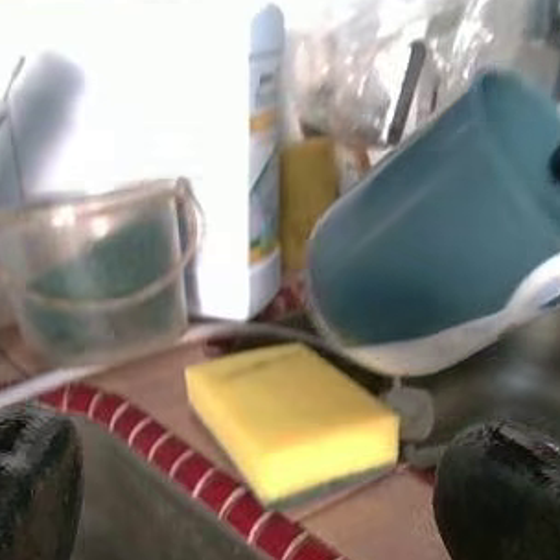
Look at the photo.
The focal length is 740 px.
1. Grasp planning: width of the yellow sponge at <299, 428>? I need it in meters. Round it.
That'd be about 0.07 meters.
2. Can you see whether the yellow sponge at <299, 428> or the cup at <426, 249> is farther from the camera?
The yellow sponge is further.
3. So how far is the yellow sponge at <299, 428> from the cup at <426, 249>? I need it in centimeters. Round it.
roughly 11 centimeters
